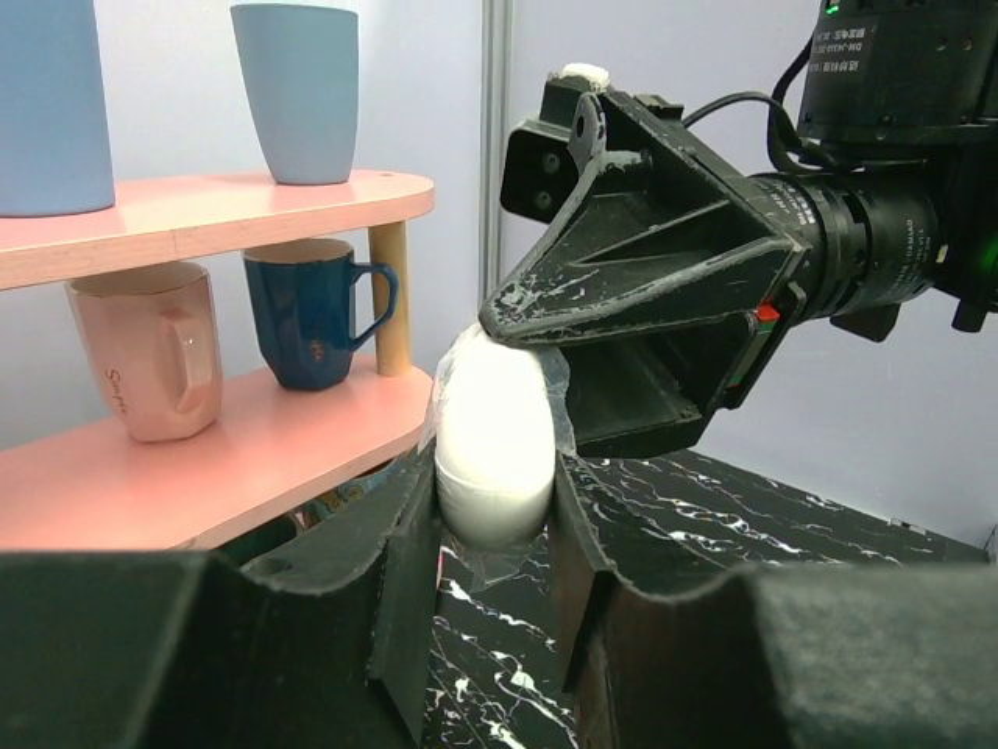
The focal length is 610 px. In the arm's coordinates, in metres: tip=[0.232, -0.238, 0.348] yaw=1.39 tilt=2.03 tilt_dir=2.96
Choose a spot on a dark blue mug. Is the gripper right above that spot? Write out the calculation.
Dark blue mug: pixel (303, 280)
Where the gripper would land: (493, 459)
Gap right in the picture: about -0.142 m
Gap up in the picture: about 0.305 m
Picture right, in the arm's axes = (cos(yaw), sin(yaw)) = (cos(1.39), sin(1.39)) = (0.180, 0.984)
Picture up, in the arm's axes = (-sin(yaw), cos(yaw)) = (-0.984, 0.180)
Move = gap right * picture right + gap up * picture up = -0.142 * (0.180, 0.984) + 0.305 * (-0.984, 0.180) = (-0.326, -0.085) m
Goal = tip + move = (0.232, -0.238) + (-0.326, -0.085) = (-0.094, -0.323) m
Length of the move = sqrt((-0.326)^2 + (-0.085)^2) = 0.337 m
Lined up (within 0.02 m)? 0.337 >= 0.02, so no
